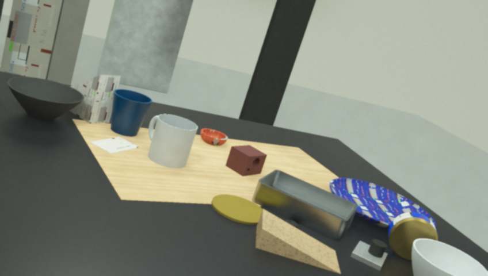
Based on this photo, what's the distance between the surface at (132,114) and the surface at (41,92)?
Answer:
201 millimeters
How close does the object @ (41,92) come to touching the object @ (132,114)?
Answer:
58 millimeters
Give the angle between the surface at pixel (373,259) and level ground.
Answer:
3 degrees
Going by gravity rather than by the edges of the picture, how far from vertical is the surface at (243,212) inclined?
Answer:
90 degrees
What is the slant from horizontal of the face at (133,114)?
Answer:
81 degrees
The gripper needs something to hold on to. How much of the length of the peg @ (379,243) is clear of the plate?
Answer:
21 millimeters
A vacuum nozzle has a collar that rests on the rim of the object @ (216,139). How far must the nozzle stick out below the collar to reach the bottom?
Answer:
16 millimeters
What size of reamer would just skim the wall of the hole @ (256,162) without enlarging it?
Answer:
23 millimeters
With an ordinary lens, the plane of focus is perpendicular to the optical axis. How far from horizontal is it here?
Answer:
74 degrees
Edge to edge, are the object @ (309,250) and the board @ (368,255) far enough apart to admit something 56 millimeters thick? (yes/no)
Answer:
no
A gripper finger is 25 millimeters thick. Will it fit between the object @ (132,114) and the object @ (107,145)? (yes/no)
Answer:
no
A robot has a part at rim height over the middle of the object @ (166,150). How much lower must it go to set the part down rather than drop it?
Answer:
77 millimeters
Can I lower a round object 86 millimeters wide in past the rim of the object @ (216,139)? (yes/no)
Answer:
no
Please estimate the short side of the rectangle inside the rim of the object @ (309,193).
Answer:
107 millimeters
